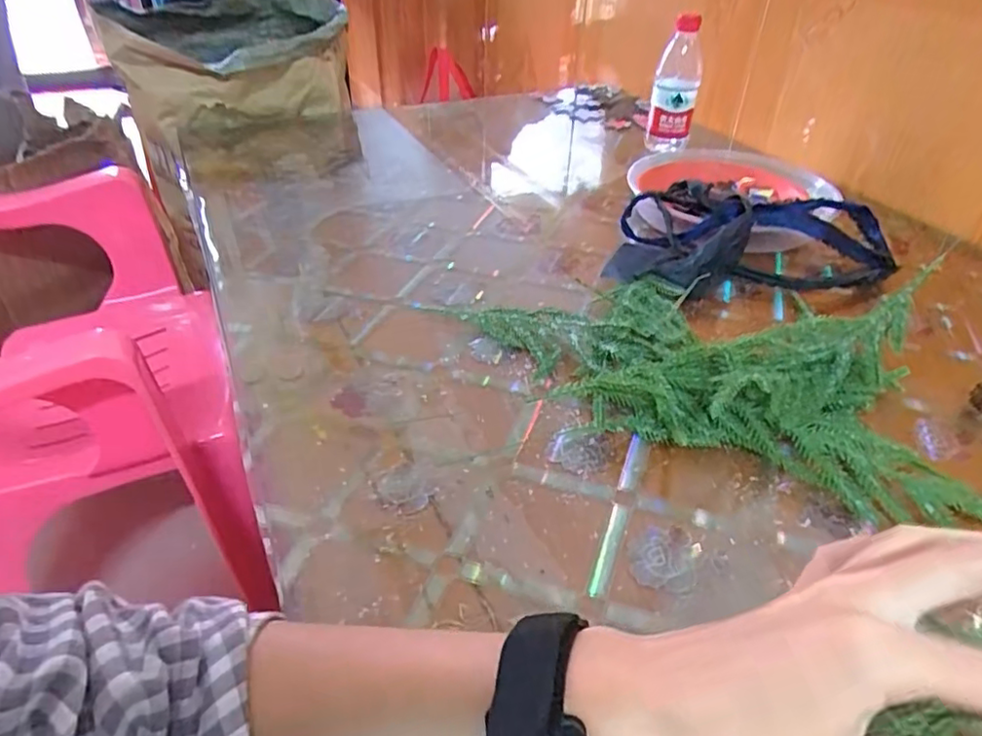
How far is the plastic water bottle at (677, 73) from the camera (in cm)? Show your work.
Endpoints: (693, 12), (661, 150)
Real size ≈ 20.3 cm
Size in pixels = √((693 − 661)² + (150 − 12)²) = 142 px
Focal length ≈ 610 px
Distance = focal length × real size ÷ size in pixels = 610 × 20.3 ÷ 142 = 87.2 cm
